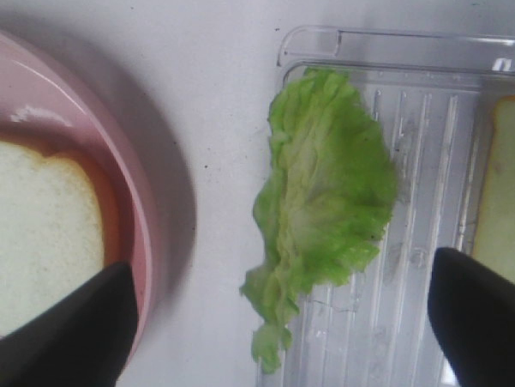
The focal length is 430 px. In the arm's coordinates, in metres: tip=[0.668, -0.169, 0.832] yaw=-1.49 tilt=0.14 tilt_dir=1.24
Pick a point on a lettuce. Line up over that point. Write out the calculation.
Lettuce: at (322, 209)
Where the gripper would land: (276, 275)
Gap right in the image: about 0.014 m
Gap up in the image: about -0.007 m (measured in the arm's xy plane; from this camera angle, the point appears above the landing spot)
Image right, in the arm's axes = (cos(yaw), sin(yaw)) = (cos(-1.49), sin(-1.49)) = (0.081, -0.997)
Image up, in the arm's axes = (-sin(yaw), cos(yaw)) = (0.997, 0.081)
Move = gap right * image right + gap up * image up = 0.014 * (0.081, -0.997) + (-0.007) * (0.997, 0.081) = (-0.006, -0.015) m
New position = tip + move = (0.668, -0.169) + (-0.006, -0.015) = (0.662, -0.184) m
Length of the move = sqrt((-0.006)^2 + (-0.015)^2) = 0.016 m
Lined up to begin with (within 0.02 m)? 0.016 < 0.02, so yes
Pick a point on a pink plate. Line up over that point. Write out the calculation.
Pink plate: at (44, 100)
Where the gripper would land: (276, 275)
Gap right in the image: about -0.121 m
Gap up in the image: about 0.035 m
Image right, in the arm's axes = (cos(yaw), sin(yaw)) = (cos(-1.49), sin(-1.49)) = (0.081, -0.997)
Image up, in the arm's axes = (-sin(yaw), cos(yaw)) = (0.997, 0.081)
Move = gap right * image right + gap up * image up = -0.121 * (0.081, -0.997) + 0.035 * (0.997, 0.081) = (0.025, 0.123) m
New position = tip + move = (0.668, -0.169) + (0.025, 0.123) = (0.693, -0.046) m
Length of the move = sqrt(0.025^2 + 0.123^2) = 0.126 m
Lined up to begin with (within 0.02 m)? 0.126 >= 0.02, so no
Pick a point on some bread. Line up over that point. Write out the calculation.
Bread: at (60, 239)
Where the gripper would land: (276, 275)
Gap right in the image: about -0.107 m
Gap up in the image: about -0.025 m (measured in the arm's xy plane; from this camera angle, the point appears above the landing spot)
Image right, in the arm's axes = (cos(yaw), sin(yaw)) = (cos(-1.49), sin(-1.49)) = (0.081, -0.997)
Image up, in the arm's axes = (-sin(yaw), cos(yaw)) = (0.997, 0.081)
Move = gap right * image right + gap up * image up = -0.107 * (0.081, -0.997) + (-0.025) * (0.997, 0.081) = (-0.034, 0.105) m
New position = tip + move = (0.668, -0.169) + (-0.034, 0.105) = (0.634, -0.064) m
Length of the move = sqrt((-0.034)^2 + 0.105^2) = 0.110 m
Lined up to begin with (within 0.02 m)? 0.110 >= 0.02, so no
